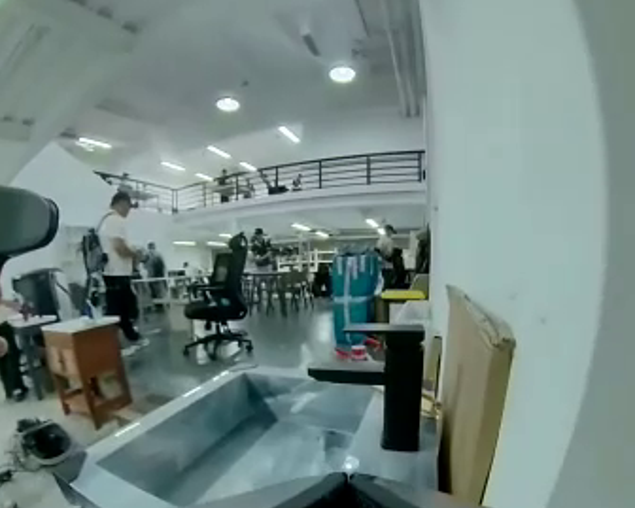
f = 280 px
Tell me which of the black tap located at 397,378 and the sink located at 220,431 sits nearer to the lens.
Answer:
I'd say the black tap.
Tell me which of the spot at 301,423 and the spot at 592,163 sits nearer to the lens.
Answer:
I'd say the spot at 592,163.
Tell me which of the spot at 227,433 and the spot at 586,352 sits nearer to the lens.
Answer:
I'd say the spot at 586,352.
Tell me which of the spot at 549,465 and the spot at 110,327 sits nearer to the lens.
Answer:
I'd say the spot at 549,465.
